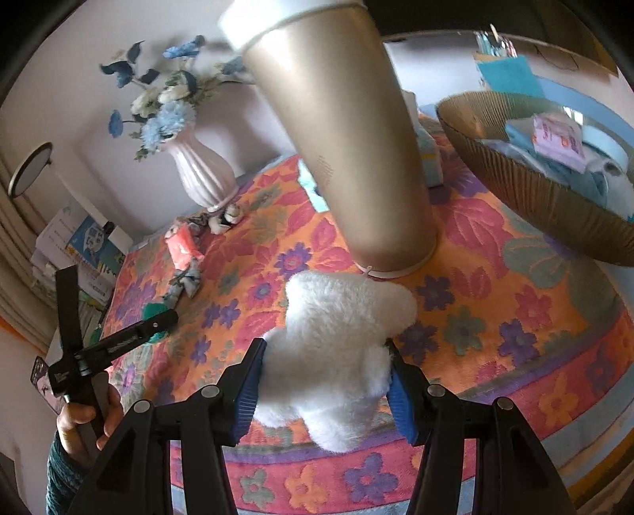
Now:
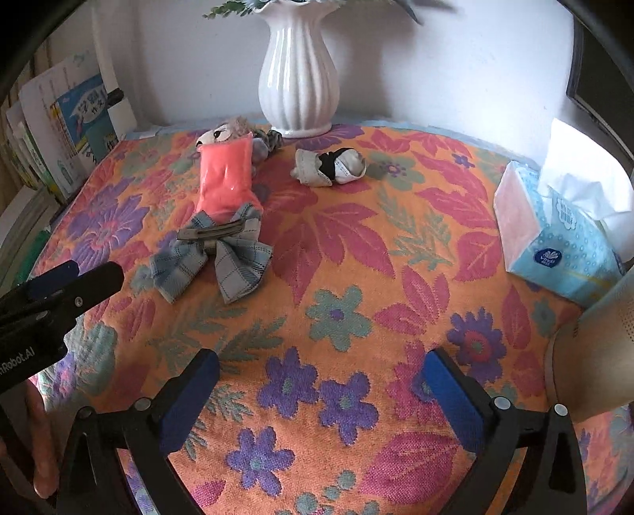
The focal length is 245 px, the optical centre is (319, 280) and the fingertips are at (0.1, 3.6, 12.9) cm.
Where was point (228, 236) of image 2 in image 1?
[186, 273]
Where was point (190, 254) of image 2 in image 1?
[176, 288]
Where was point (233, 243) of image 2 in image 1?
[189, 275]
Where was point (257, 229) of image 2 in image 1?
[196, 264]
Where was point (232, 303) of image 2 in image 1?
[192, 299]
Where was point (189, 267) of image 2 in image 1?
[176, 293]
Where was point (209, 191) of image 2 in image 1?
[178, 260]
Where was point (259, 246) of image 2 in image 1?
[199, 271]
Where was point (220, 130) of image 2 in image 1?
[172, 227]
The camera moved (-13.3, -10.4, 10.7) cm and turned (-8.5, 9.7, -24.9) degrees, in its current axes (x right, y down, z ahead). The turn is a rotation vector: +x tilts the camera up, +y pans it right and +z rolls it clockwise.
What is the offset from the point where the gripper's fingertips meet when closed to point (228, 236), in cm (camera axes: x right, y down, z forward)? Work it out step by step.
In image 1: (186, 273)
Lens distortion: too large to triangulate
Depth ≈ 13.9 cm
Right of the camera ≈ -5.5 cm
Down from the camera ≈ -2.7 cm
From the fingertips = (right, down, depth) - fingertips = (-5.5, -2.7, 13.9) - (0.1, 3.6, 12.9) = (-5.6, -6.3, 1.0) cm
Would closing now pinch that exact spot? no
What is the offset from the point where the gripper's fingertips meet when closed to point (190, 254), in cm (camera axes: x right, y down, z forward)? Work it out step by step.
In image 1: (176, 288)
Lens distortion: too large to triangulate
Depth ≈ 13.5 cm
Right of the camera ≈ -7.9 cm
Down from the camera ≈ -1.6 cm
From the fingertips = (right, down, depth) - fingertips = (-7.9, -1.6, 13.5) - (0.1, 3.6, 12.9) = (-8.0, -5.2, 0.6) cm
Would closing now pinch that exact spot? no
